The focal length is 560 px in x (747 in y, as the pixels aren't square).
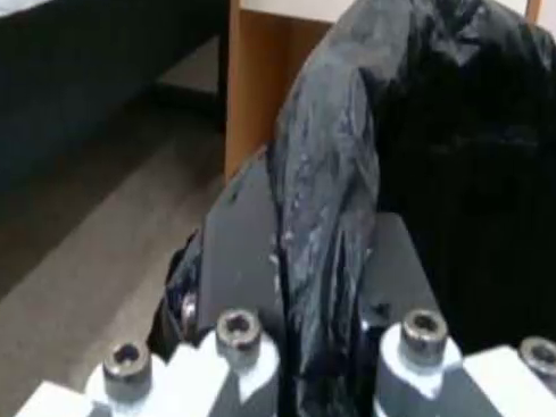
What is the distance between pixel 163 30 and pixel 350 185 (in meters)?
0.751

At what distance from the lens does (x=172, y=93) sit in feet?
4.239

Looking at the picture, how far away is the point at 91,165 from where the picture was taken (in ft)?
3.421

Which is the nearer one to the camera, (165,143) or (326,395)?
(326,395)

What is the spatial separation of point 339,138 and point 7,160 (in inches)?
19.40

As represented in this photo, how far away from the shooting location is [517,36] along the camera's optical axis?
177 millimetres

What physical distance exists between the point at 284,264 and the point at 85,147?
1.076 m

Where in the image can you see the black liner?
(540, 181)

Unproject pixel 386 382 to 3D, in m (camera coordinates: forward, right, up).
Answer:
(0.085, 0.016, -0.020)

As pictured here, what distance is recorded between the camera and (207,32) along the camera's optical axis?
98.8 centimetres

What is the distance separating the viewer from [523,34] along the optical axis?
7.04 inches

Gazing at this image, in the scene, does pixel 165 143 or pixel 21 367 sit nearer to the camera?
pixel 21 367

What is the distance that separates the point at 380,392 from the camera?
0.284ft

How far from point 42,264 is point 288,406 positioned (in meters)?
0.784

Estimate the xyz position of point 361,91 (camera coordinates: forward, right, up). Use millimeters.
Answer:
(120, 18, 19)

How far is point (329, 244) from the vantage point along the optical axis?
0.330 ft

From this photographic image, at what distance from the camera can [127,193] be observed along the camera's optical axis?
3.191ft

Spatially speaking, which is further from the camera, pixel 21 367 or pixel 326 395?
pixel 21 367
